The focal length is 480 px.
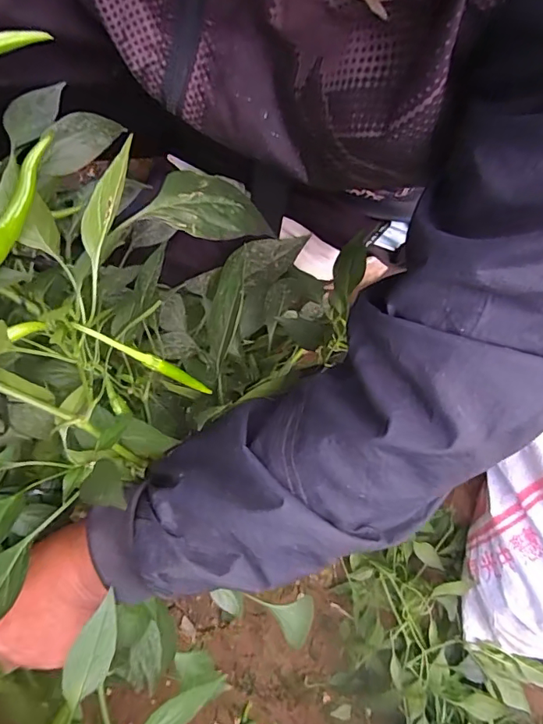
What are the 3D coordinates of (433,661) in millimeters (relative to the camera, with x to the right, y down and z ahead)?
(231, 428, 681)

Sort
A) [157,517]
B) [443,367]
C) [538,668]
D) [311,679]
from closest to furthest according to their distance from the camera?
[443,367]
[157,517]
[538,668]
[311,679]

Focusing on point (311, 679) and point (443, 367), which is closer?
point (443, 367)

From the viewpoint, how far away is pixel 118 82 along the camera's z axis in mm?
469

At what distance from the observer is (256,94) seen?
0.302 m

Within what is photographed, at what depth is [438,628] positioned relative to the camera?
70.1 centimetres

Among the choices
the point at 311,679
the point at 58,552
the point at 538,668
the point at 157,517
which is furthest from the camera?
the point at 311,679

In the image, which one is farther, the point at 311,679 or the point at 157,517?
the point at 311,679

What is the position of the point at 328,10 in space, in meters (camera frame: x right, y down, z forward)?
(0.027, -0.166, 0.226)

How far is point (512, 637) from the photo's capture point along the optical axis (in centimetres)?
61.8

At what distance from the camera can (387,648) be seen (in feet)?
2.392

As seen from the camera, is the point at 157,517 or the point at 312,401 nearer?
the point at 312,401

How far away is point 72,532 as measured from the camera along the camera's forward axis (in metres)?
0.343

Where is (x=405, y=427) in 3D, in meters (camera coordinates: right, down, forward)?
(0.062, 0.030, 0.221)

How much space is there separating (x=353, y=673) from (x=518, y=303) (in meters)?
0.745

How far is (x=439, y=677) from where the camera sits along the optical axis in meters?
0.659

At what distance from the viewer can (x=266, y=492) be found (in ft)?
0.853

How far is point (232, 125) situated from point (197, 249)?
14.7 centimetres

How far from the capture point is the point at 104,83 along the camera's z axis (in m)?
0.467

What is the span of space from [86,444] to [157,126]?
1.103 ft

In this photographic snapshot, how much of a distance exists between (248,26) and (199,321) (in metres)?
0.219

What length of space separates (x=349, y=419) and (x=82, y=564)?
0.730 feet

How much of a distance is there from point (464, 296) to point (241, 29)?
20.7cm
